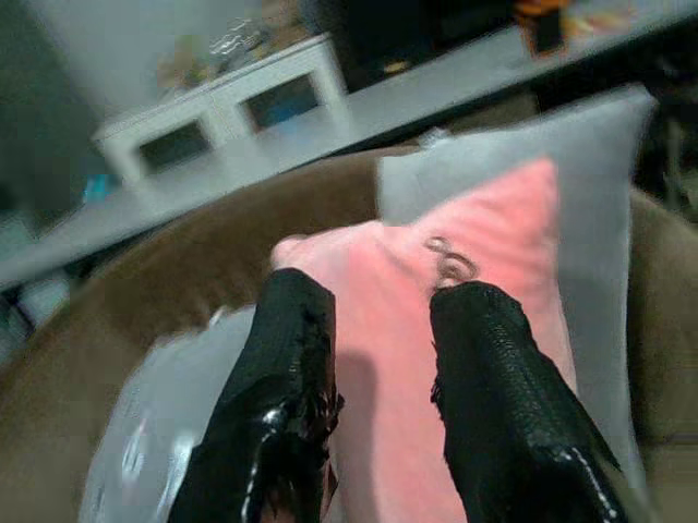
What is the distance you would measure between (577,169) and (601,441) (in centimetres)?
36.4

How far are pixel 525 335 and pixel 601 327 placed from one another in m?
0.374

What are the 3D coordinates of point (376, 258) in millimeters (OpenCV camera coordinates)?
(14, 0, 248)

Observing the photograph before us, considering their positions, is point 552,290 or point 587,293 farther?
point 587,293

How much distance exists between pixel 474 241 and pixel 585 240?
176mm

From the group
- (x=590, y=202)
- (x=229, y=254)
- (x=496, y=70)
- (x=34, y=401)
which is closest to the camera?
(x=590, y=202)

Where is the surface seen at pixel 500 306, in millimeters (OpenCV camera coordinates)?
(28, 9, 82)

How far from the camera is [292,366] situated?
2.67 inches

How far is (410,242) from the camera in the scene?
0.794 feet

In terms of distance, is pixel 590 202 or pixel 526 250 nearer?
pixel 526 250

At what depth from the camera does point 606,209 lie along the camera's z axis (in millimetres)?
376

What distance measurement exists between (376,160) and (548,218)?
353mm

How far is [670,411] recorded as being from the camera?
44.7cm

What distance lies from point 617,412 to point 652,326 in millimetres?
102

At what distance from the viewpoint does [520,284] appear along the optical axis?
10.41 inches

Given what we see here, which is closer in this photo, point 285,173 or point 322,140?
point 285,173

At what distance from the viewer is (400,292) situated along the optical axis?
0.824ft

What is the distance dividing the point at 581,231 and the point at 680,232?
0.474 ft

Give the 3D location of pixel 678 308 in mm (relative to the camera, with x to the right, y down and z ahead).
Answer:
(315, 49, 424)

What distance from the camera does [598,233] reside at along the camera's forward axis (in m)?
0.380

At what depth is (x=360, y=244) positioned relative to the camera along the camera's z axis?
25.0 cm

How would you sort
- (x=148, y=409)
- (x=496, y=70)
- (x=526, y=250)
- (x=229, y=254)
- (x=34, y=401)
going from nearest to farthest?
(x=148, y=409)
(x=526, y=250)
(x=34, y=401)
(x=229, y=254)
(x=496, y=70)

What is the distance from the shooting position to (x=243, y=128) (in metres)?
1.282
